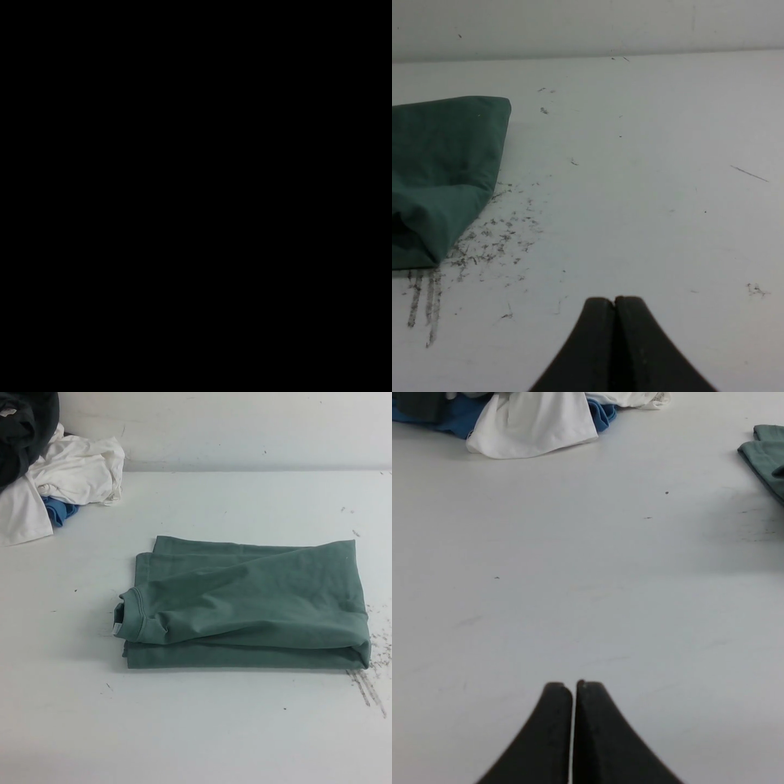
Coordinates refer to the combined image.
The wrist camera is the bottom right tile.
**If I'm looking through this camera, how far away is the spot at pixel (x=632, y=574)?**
36.9 cm

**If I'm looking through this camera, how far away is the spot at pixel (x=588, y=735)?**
9.0 cm

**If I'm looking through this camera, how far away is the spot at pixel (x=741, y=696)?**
27.9 cm

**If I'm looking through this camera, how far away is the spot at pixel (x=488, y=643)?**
31.8 cm

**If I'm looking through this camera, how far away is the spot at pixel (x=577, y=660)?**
30.3 cm

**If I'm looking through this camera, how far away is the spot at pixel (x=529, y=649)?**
31.2 cm

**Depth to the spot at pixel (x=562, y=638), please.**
31.9 cm

